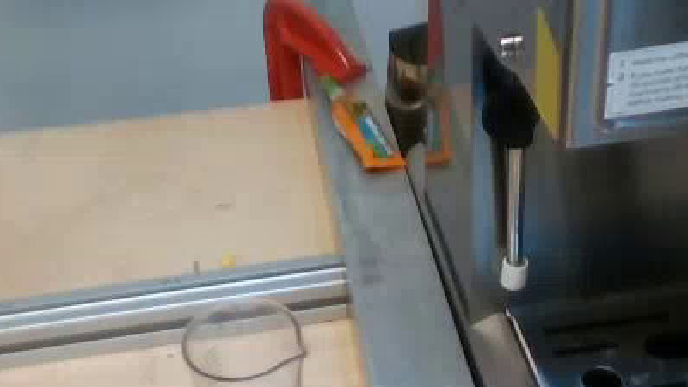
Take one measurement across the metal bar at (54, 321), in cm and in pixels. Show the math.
Real size ≈ 3.6 cm
Edge pixels: (51, 298), (60, 358)
Size in the image = √((60 - 51)² + (358 - 298)²) = 61 px
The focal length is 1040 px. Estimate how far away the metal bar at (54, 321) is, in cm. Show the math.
Distance from the camera = focal length · real size / size in the image = 1040 · 3.6 / 61 = 61.4 cm
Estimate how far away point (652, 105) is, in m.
0.349
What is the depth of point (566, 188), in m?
0.507
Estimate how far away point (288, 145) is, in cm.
79.1
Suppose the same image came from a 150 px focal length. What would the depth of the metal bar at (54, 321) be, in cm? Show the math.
Distance from the camera = focal length · real size / size in the image = 150 · 3.6 / 61 = 8.9 cm
